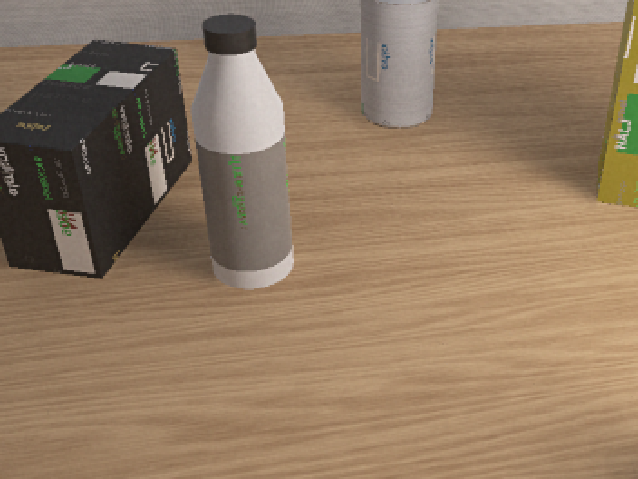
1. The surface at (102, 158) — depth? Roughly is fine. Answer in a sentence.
The surface at (102, 158) sits about 564 mm away.
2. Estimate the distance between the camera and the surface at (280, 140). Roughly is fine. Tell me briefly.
522 mm or so.
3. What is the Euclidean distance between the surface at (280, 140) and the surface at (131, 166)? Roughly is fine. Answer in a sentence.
I get 133 mm.
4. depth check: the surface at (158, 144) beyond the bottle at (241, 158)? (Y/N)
Y.
